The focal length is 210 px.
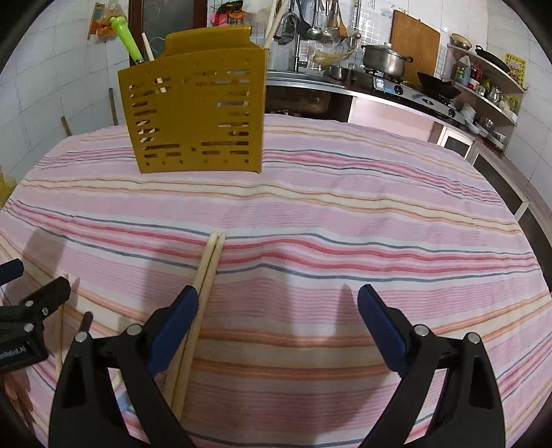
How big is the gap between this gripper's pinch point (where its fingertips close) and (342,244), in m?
0.060

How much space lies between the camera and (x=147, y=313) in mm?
109

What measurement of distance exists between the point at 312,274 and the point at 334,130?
254 millimetres

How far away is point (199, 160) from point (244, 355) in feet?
0.631

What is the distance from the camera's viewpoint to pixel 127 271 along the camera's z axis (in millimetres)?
128

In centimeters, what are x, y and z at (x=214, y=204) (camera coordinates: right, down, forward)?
(-5.5, -2.0, 18.0)

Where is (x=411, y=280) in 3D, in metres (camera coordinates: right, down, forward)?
(0.102, 0.041, 0.134)

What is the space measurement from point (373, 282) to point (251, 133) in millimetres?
171

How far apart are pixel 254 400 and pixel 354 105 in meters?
1.029

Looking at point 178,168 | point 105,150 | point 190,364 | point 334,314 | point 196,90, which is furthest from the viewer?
point 105,150

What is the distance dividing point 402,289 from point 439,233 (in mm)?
92

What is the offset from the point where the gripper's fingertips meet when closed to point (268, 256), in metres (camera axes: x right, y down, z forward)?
(-0.007, -0.016, 0.016)

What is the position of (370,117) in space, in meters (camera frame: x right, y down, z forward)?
(0.449, -0.525, 0.854)

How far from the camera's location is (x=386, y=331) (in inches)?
2.97

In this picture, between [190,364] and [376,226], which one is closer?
[190,364]

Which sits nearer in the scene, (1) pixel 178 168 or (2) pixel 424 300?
(2) pixel 424 300

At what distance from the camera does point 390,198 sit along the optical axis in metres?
0.199

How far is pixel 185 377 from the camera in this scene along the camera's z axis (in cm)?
8.6

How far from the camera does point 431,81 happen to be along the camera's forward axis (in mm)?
787

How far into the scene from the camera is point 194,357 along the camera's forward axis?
96 millimetres

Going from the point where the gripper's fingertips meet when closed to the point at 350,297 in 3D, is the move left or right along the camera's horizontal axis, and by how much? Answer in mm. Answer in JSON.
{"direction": "right", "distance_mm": 47}

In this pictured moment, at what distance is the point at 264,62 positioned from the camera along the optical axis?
14.2 cm

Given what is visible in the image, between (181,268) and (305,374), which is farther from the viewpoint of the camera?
(181,268)

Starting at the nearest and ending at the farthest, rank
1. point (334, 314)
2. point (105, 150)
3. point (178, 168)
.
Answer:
point (334, 314)
point (178, 168)
point (105, 150)

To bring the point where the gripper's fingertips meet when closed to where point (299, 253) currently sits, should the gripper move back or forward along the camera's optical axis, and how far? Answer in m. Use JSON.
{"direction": "forward", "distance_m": 0.019}

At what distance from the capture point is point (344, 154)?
256 millimetres

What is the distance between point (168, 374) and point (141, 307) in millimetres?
48
